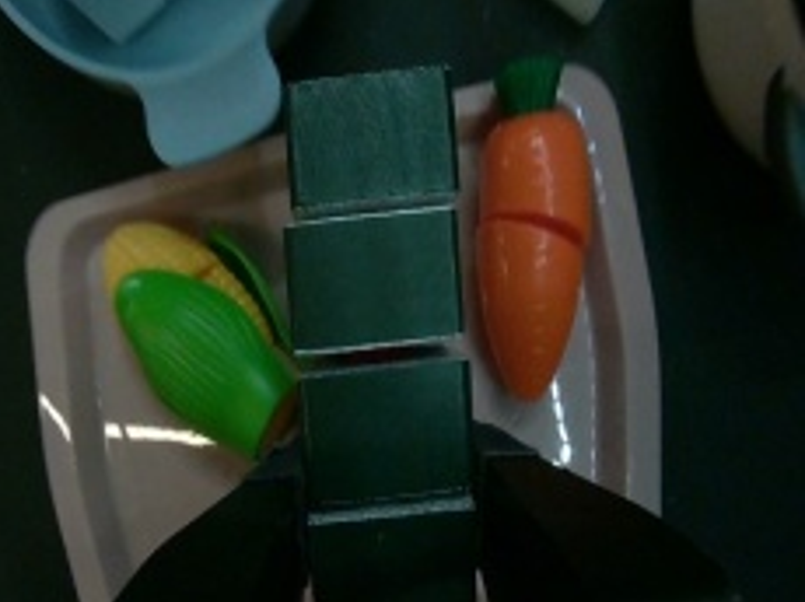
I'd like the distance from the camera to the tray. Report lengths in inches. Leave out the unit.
8.4
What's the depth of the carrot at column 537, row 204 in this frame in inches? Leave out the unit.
6.7
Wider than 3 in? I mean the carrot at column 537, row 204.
No.
